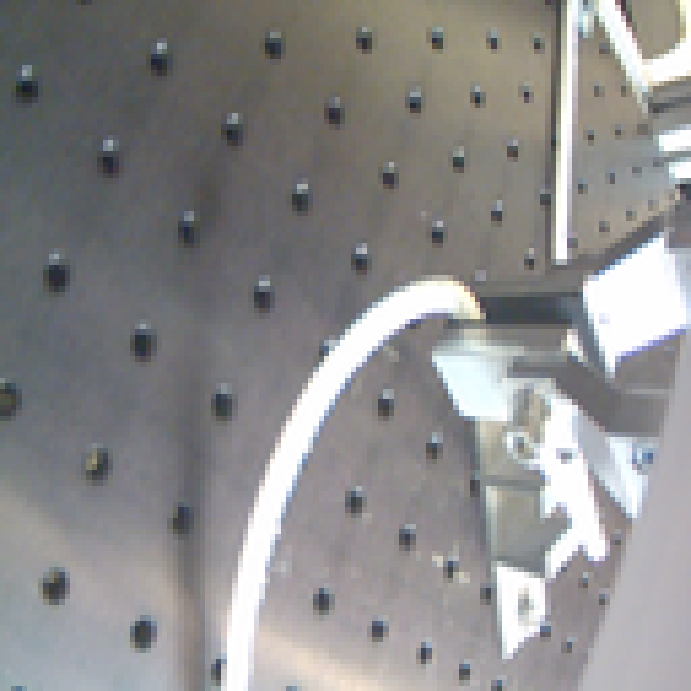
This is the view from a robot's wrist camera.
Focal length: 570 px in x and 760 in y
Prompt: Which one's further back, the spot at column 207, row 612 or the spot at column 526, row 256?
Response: The spot at column 526, row 256

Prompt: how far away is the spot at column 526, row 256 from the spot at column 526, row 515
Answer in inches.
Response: 3.1 inches

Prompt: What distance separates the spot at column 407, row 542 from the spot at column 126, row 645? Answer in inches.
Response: 3.8 inches

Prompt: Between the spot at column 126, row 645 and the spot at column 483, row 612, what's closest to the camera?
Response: The spot at column 126, row 645

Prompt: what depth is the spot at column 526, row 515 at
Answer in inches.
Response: 8.4 inches

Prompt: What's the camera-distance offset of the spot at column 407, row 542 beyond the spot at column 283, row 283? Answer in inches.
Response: 1.1 inches

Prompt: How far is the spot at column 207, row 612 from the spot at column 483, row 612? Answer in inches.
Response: 4.5 inches

